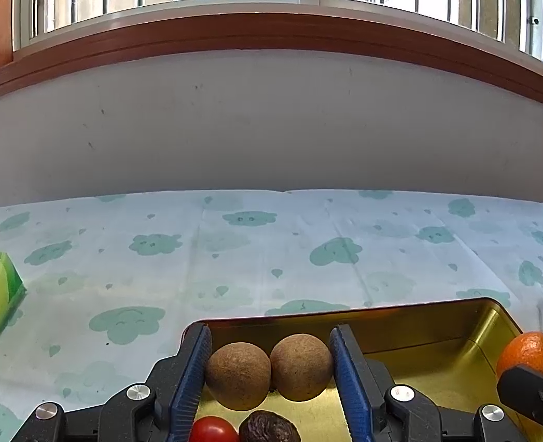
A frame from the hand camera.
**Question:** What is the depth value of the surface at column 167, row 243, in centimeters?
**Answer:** 35.4 cm.

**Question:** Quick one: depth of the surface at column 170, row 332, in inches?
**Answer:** 9.4 in.

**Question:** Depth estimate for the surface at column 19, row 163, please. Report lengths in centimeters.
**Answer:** 55.5 cm.

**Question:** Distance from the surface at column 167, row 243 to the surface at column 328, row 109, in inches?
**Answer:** 14.6 in.

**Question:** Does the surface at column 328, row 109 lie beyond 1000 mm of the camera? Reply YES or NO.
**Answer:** NO.

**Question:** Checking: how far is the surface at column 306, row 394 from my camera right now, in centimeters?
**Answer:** 9.8 cm.

